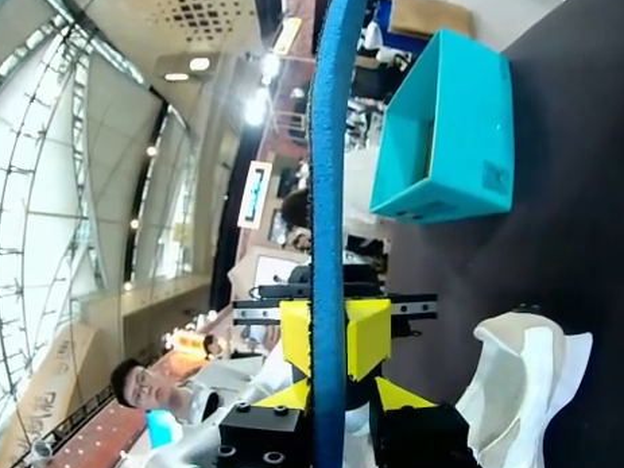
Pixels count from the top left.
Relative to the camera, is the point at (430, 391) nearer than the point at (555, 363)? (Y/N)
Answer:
N.
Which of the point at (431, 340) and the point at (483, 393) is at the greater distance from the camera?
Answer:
The point at (431, 340).
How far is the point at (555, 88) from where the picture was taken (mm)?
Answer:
Approximately 242 mm.
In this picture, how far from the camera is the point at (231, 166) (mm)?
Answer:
Approximately 6917 mm.
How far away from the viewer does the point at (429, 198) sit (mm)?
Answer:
Approximately 420 mm.
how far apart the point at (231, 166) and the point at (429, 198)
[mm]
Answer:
Approximately 7079 mm.
